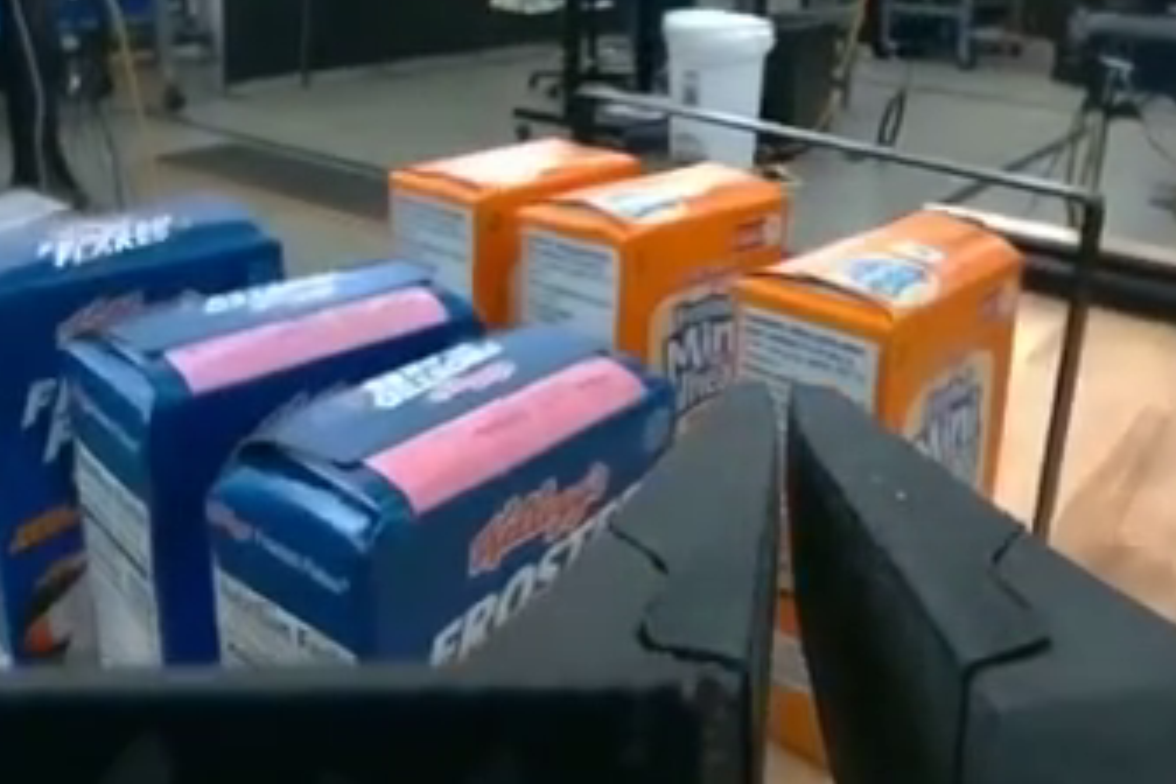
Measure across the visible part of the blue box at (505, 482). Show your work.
Real size ~ 8.3 cm
Opposite edges: (219, 597), (674, 415)
Apparent size = sqrt((674 - 219)**2 + (597 - 415)**2) = 490 px
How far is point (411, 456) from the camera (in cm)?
17.6
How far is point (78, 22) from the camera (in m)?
3.524
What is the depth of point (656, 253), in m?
0.308
